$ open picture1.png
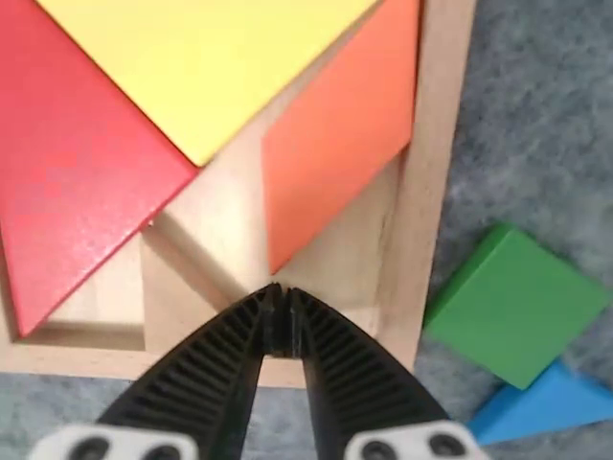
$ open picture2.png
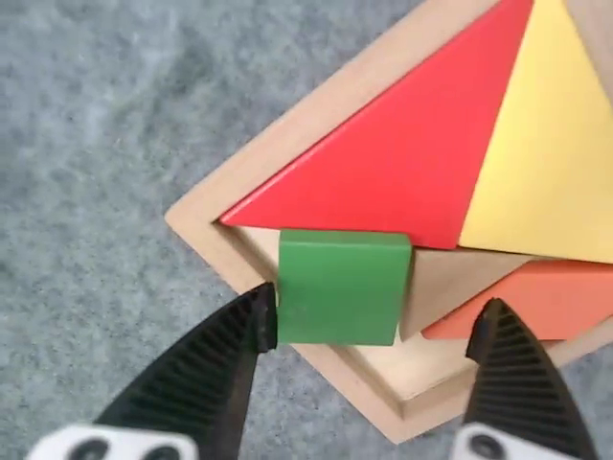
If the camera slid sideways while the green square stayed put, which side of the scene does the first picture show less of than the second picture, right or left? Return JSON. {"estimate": "right"}
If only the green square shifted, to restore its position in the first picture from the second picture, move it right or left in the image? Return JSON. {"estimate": "right"}
